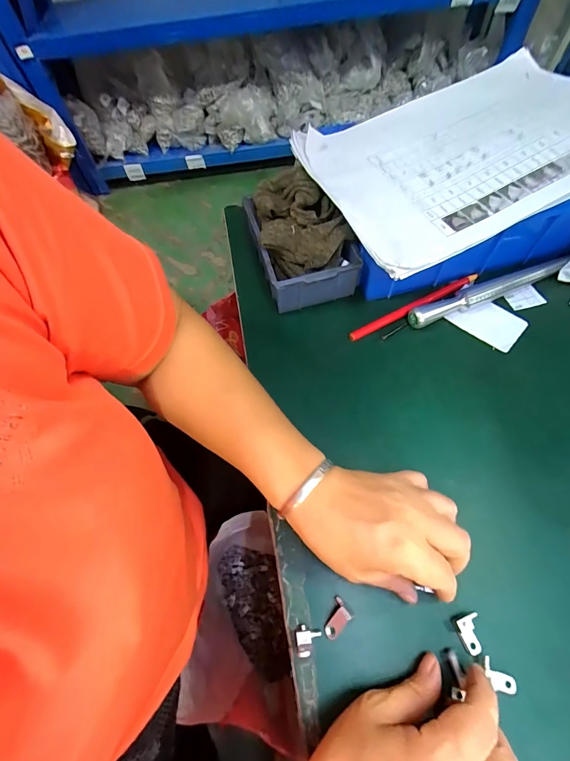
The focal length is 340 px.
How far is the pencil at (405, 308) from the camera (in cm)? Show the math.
Opposite edges: (349, 338), (478, 275)
Actual size across the view ≈ 15.6 cm
Size in the image = √((478 − 349)² + (338 − 275)²) = 144 px
Distance = focal length × actual size ÷ size in the image = 340 × 15.6 ÷ 144 = 36.8 cm
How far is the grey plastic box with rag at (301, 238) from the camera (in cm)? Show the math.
Opposite edges: (284, 167), (330, 301)
Actual size across the view ≈ 15.8 cm
Size in the image = √((330 − 284)² + (301 − 167)²) = 142 px
Distance = focal length × actual size ÷ size in the image = 340 × 15.8 ÷ 142 = 37.8 cm
